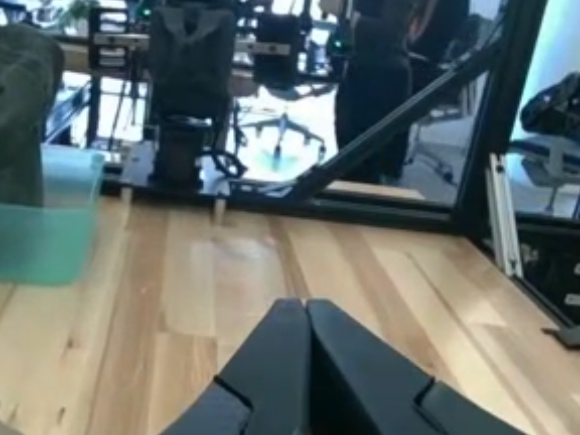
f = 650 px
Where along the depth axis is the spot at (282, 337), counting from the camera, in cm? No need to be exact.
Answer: around 9 cm
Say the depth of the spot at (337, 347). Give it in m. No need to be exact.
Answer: around 0.09 m
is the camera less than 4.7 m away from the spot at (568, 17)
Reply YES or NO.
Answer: YES
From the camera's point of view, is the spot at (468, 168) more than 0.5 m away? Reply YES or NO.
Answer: YES
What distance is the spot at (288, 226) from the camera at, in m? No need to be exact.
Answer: around 0.75 m
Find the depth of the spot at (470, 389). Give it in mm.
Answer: around 481 mm
